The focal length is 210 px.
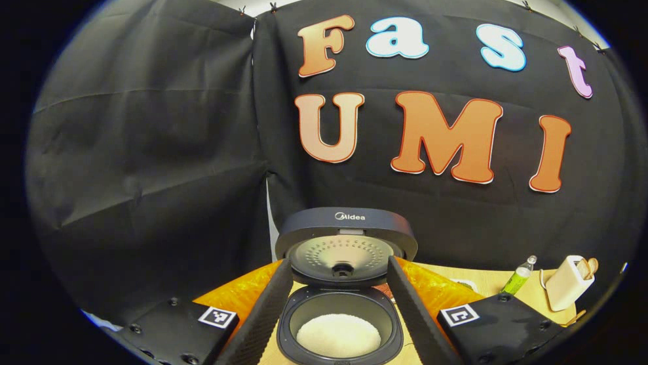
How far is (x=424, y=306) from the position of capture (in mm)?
82

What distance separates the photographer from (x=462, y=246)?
2.031ft

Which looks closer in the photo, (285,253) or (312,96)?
(285,253)

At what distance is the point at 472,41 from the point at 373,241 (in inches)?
30.77

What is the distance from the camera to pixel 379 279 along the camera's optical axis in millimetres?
366

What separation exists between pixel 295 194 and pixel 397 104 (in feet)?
2.378

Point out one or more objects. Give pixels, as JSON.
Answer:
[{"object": "rice cooker", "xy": [340, 354]}, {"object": "toaster", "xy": [567, 276]}]

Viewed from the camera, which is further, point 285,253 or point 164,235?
point 164,235

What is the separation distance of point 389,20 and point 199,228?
1214mm

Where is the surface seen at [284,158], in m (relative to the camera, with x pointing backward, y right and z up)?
(-1.032, -0.202, 0.135)

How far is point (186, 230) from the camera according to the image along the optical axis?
0.668 meters

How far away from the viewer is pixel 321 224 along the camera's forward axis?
266mm

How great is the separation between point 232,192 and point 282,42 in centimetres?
87.5

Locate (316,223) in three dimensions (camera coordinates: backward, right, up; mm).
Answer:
(-269, -10, -61)

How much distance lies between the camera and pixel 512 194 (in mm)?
481

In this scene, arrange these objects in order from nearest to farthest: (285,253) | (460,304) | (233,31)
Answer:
(460,304), (285,253), (233,31)

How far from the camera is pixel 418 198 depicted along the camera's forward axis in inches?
27.06

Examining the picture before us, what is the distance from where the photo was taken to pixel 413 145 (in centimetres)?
64.1
